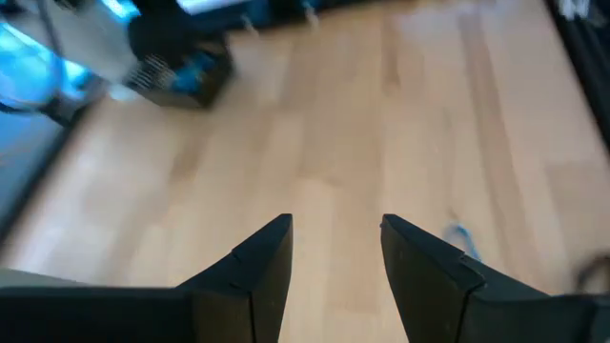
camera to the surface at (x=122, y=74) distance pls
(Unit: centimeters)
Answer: ~51.7 centimeters
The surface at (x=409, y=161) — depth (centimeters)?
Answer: ~31.6 centimeters
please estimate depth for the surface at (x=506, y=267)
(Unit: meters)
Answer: ~0.243 meters
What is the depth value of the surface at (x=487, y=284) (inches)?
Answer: ~2.4 inches
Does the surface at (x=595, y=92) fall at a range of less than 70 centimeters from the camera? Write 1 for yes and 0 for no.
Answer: 1
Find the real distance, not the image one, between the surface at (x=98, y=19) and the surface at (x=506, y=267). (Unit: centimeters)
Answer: ~58.2 centimeters
